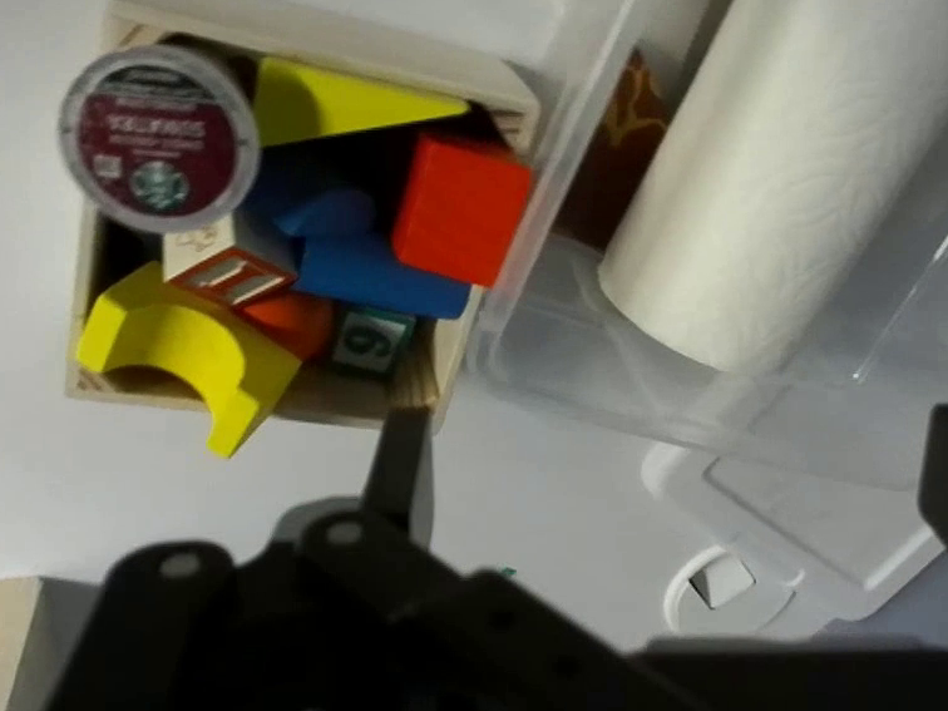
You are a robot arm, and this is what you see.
Is the coffee pod at (158,139)'s width bigger than 20 millimeters?
Answer:
Yes
ok so the coffee pod at (158,139) and the numbered block at (373,340), which one is further away from the camera in this shot
Answer:
The numbered block
Checking: how far is the wooden crate at (306,33) from my camera right now? Roughly is fine.
Answer:
283 millimeters
